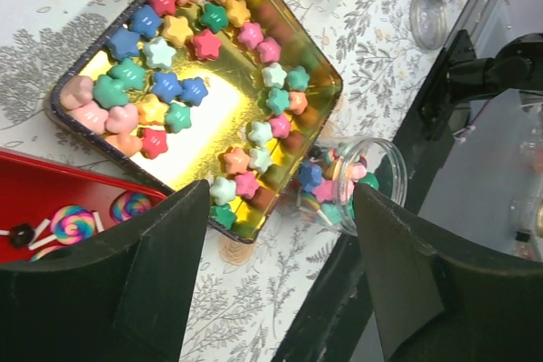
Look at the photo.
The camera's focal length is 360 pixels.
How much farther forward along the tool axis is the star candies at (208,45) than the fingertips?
15.9 cm
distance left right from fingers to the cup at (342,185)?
right 4.8 cm
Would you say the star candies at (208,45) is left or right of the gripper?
left
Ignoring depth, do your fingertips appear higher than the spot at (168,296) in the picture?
yes
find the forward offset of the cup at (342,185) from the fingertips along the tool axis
8.1 cm
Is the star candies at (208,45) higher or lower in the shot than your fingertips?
higher
